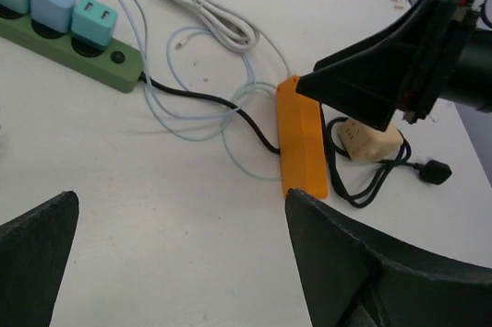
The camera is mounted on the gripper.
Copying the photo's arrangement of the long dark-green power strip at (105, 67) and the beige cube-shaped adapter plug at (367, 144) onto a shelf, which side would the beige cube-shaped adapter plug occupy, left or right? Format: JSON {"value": "right"}
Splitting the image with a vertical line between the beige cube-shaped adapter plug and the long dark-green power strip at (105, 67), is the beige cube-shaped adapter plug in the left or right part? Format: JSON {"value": "right"}
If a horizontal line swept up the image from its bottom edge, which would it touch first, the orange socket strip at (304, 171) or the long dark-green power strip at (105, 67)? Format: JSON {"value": "the orange socket strip"}
